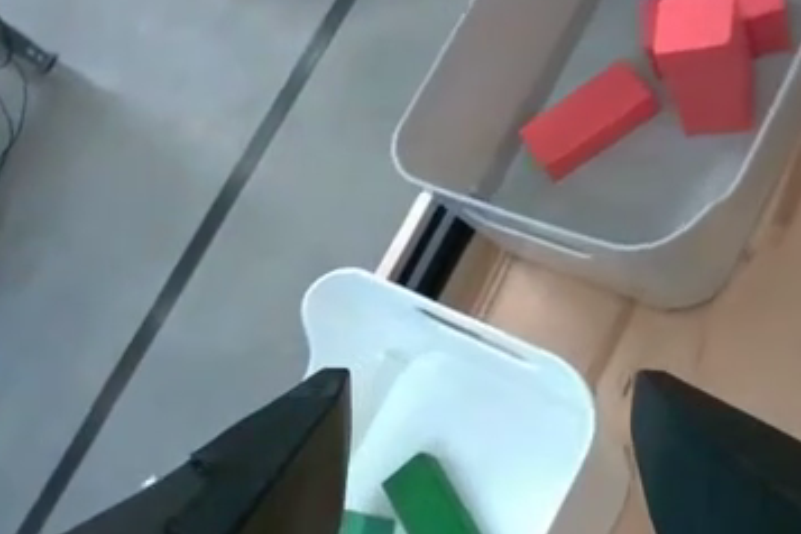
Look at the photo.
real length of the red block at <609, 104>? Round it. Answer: Roughly 6cm at its longest.
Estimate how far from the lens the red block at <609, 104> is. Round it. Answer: Roughly 34cm from the viewpoint.
